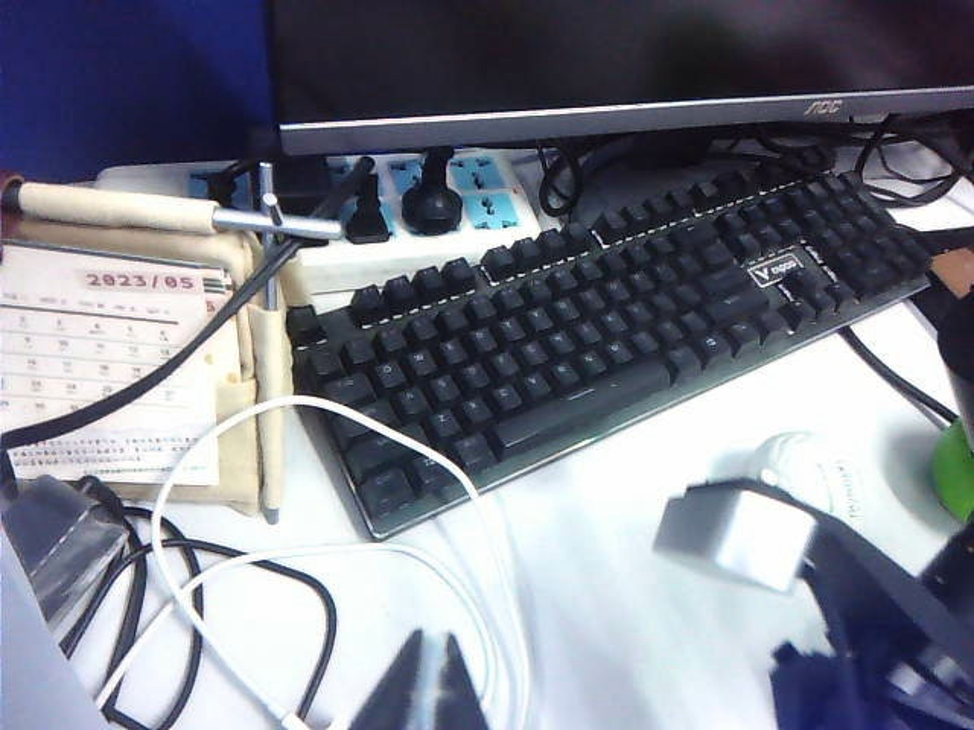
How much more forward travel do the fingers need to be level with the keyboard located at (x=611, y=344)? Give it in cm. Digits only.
29.8
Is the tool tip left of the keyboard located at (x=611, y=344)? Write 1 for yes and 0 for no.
1
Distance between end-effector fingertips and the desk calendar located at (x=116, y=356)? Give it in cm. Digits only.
25.3
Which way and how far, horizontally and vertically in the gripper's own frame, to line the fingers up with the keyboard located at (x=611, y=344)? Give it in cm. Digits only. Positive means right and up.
(7.2, -10.6)
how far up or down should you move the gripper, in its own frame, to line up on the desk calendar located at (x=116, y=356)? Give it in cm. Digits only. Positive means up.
-5.9
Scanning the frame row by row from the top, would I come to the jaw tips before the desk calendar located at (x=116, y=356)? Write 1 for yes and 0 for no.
0
